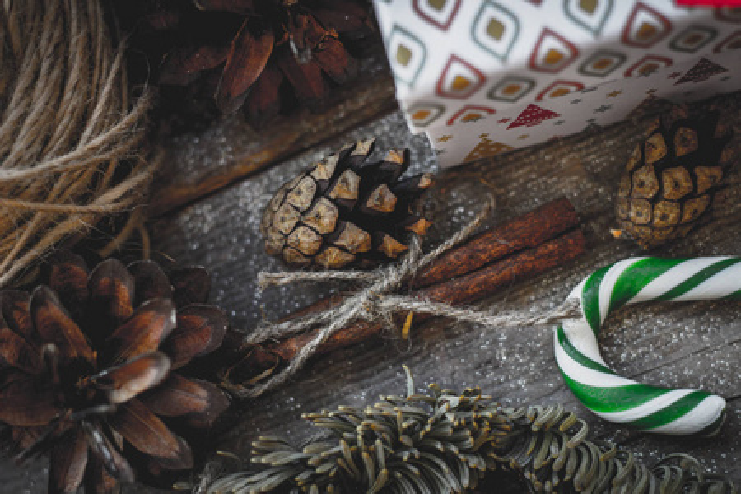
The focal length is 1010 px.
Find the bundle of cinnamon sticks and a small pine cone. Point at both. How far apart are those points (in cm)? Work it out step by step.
Bundle of cinnamon sticks: pixel (452, 277), depth ≈ 23.1 cm
Small pine cone: pixel (346, 211), depth ≈ 21.6 cm
Gap across the image ≈ 2.8 cm
Depth gap = 23.1 - 21.6 = 1.5 cm
Total distance = sqrt(gap across the image^2 + depth gap^2) = sqrt(2.8^2 + 1.5^2) = 3.2 cm
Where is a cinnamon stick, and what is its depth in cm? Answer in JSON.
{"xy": [442, 293], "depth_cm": 22.8}
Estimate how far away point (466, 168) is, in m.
0.243
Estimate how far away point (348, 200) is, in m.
0.214
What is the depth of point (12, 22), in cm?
21.4
